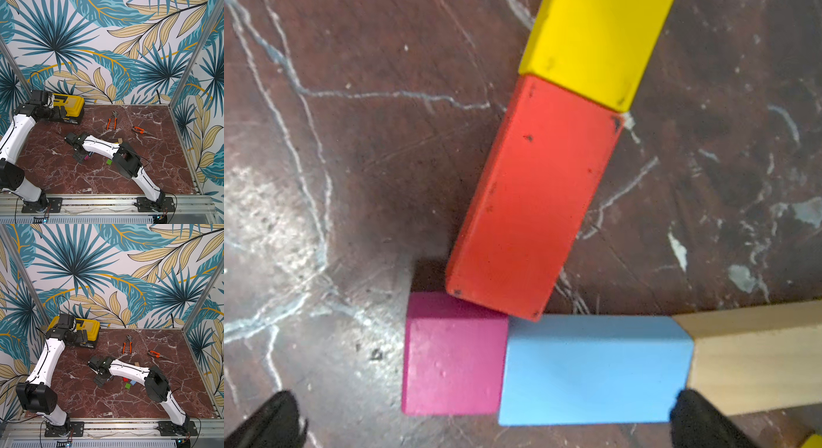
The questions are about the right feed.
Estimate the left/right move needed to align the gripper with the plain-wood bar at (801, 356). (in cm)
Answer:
Right: 10.6 centimetres.
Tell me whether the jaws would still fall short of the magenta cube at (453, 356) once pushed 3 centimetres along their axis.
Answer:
No.
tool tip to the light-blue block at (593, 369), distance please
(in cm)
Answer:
~4.3 centimetres.
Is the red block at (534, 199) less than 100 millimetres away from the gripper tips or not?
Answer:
Yes.
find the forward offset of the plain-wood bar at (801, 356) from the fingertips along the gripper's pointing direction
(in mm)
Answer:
~33 millimetres.
